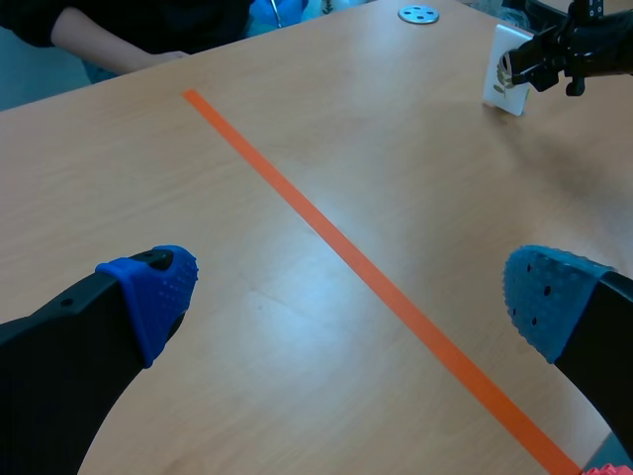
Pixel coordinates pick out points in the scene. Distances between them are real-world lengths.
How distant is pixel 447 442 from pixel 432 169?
0.285 metres

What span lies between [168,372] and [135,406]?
3.1 cm

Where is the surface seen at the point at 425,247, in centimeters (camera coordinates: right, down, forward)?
(10.2, 0.2, 37.5)

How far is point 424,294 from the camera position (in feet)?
1.128

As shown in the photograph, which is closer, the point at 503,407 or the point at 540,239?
the point at 503,407

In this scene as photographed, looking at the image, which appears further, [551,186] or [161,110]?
[161,110]

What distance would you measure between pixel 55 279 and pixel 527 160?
20.16 inches

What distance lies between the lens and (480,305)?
0.340 m

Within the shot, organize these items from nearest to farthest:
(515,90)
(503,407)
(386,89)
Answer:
(503,407) < (515,90) < (386,89)

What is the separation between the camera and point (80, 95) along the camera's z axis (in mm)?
506

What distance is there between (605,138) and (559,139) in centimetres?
6.2

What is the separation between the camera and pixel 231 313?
1.075 ft

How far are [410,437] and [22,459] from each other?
0.854 ft

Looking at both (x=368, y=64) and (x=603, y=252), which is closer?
(x=603, y=252)

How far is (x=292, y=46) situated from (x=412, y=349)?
0.501 m

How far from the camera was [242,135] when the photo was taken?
46.8 cm

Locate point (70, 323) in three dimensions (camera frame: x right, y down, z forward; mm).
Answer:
(-45, 14, 69)

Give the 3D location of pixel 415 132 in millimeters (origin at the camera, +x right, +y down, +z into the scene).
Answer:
(119, -141, 482)

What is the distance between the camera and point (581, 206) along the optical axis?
1.359 feet

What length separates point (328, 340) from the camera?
31.5 centimetres

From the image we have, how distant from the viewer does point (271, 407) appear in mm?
284

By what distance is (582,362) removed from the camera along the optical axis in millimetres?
88

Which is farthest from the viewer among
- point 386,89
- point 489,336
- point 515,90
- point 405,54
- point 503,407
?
point 405,54
